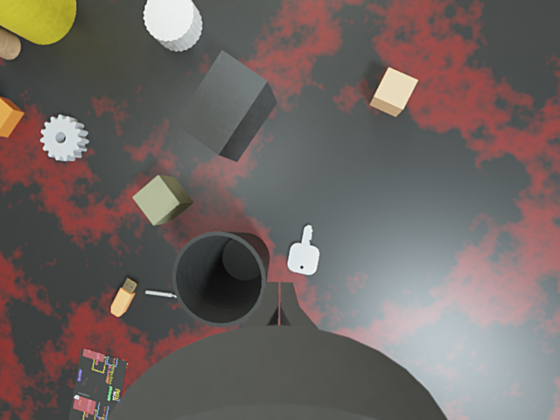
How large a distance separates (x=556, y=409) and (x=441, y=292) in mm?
143

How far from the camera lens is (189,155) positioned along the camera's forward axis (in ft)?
1.052

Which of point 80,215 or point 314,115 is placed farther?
point 80,215

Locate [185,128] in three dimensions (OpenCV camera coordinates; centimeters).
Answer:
(-7.7, -6.6, 26.0)

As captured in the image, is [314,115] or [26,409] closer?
[314,115]

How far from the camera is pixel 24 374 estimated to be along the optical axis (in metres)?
0.357

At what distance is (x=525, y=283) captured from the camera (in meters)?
0.286

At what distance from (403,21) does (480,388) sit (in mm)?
342

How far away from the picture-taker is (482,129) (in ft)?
0.935

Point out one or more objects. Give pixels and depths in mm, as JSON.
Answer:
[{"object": "block", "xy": [227, 108], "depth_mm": 254}, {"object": "key", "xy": [304, 255], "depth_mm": 307}, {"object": "cap", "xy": [173, 23], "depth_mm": 294}, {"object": "cube", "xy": [163, 199], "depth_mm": 292}, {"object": "cup", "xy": [221, 276], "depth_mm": 303}, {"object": "USB stick", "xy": [124, 297], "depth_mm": 326}]

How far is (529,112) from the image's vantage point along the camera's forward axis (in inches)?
11.01

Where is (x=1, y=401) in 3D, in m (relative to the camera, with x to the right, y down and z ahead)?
(-0.315, 0.216, 0.362)

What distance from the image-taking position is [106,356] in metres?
0.342

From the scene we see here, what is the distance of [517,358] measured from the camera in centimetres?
29.0

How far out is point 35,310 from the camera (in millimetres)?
351

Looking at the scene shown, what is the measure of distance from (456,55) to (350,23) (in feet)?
0.324

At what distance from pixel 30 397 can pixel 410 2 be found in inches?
22.19

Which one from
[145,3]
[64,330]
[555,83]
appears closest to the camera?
[555,83]
